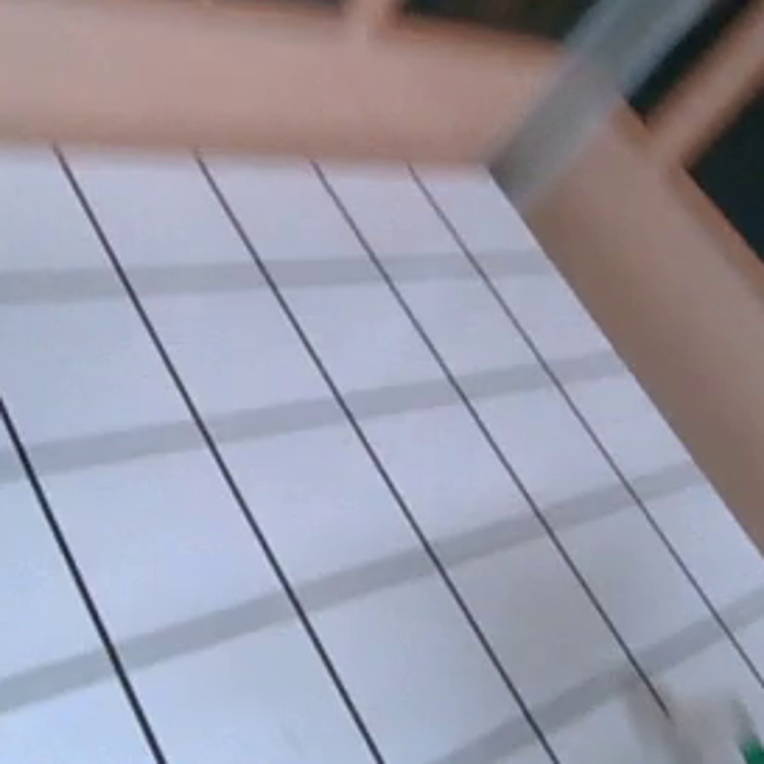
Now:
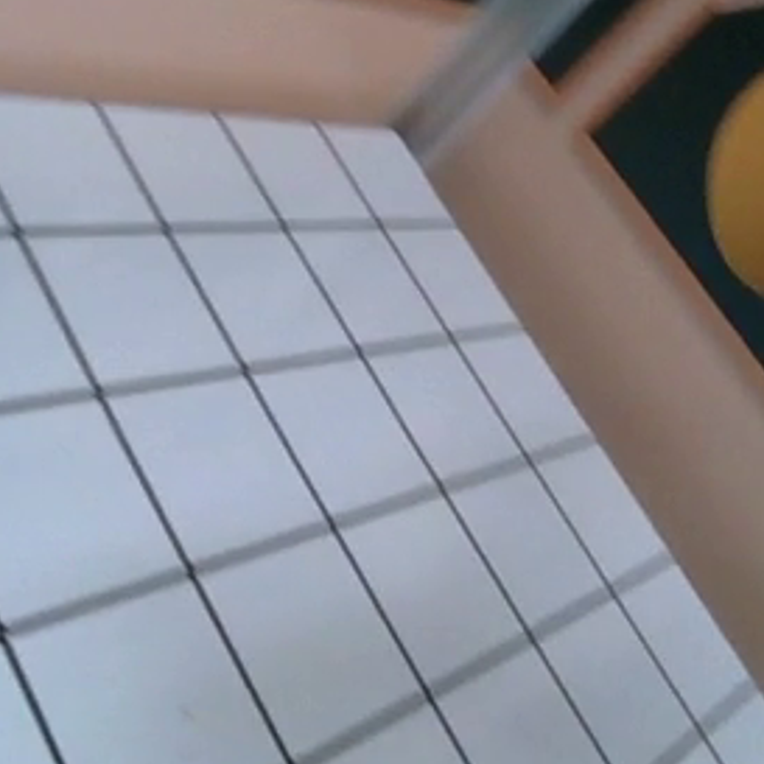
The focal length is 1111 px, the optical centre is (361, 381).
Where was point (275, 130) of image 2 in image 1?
[370, 176]
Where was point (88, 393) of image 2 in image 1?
[194, 430]
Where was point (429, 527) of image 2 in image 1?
[531, 558]
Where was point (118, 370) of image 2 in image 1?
[223, 408]
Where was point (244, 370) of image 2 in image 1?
[344, 407]
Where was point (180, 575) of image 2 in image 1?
[284, 603]
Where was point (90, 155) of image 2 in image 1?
[194, 206]
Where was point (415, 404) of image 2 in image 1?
[514, 438]
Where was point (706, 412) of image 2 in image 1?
out of view
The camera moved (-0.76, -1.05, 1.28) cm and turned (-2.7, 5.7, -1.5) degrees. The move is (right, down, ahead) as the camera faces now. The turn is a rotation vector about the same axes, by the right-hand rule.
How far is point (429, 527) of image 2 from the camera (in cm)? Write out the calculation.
In image 1: (531, 558)
Lens distortion: small
Corrected for the turn = (531, 558) rotated by (2.7, -5.7, 1.5) degrees = (415, 506)
Shift in y = 506 − 527 = -21 px
Pixels from centre = 506 − 381 = 125 px
Depth = (focal length × move down − pixels from centre × move ahead) ÷ shift = (1111 × (-1.05) − 125 × 1.28) ÷ (-21) = (-1166.55 − 160) ÷ (-21) = -1326.55 ÷ (-21) = 63.2 cm
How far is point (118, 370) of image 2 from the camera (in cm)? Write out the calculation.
In image 1: (223, 408)
Lens distortion: small
Corrected for the turn = (223, 408) rotated by (2.7, -5.7, 1.5) degrees = (109, 350)
Shift in y = 350 − 370 = -20 px
Pixels from centre = 350 − 381 = -31 px
Depth = (focal length × move down − pixels from centre × move ahead) ÷ shift = (1111 × (-1.05) − (-31) × 1.28) ÷ (-20) = (-1166.55 − (-39.68)) ÷ (-20) = -1126.87 ÷ (-20) = 56.3 cm
